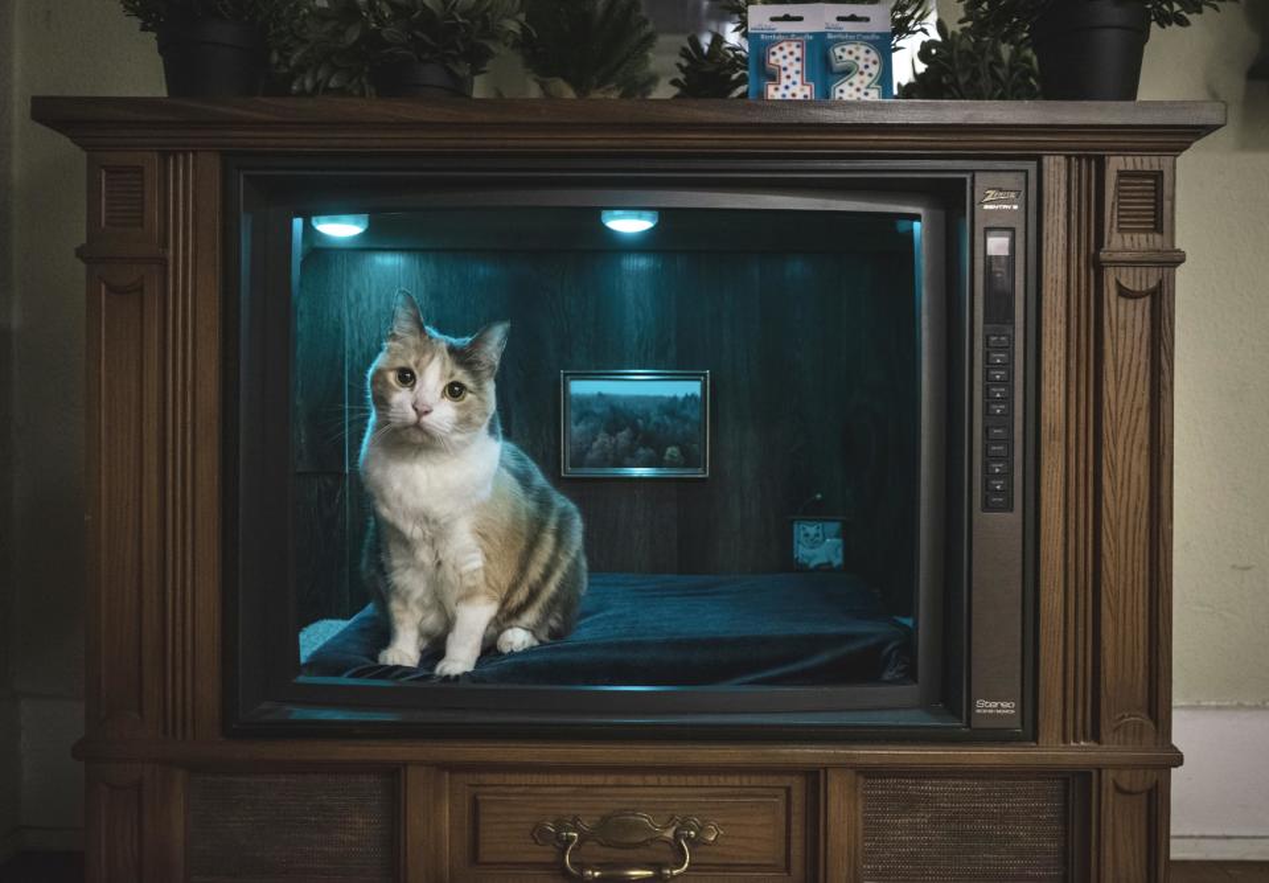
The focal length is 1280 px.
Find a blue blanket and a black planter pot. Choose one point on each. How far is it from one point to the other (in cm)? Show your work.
Blue blanket: pixel (678, 636), depth ~ 115.6 cm
Black planter pot: pixel (212, 58), depth ~ 110.3 cm
Gap across the image ~ 64.9 cm
Depth gap = 115.6 - 110.3 = 5.3 cm
Total distance = sqrt(gap across the image**2 + depth gap**2) = sqrt(64.9**2 + 5.3**2) = 65.1 cm
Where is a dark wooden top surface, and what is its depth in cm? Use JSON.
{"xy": [643, 124], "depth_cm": 106.1}
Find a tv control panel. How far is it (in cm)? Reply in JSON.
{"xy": [997, 443], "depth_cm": 108.0}
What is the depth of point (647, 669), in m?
1.140
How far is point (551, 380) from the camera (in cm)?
118.4
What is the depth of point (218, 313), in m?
1.086
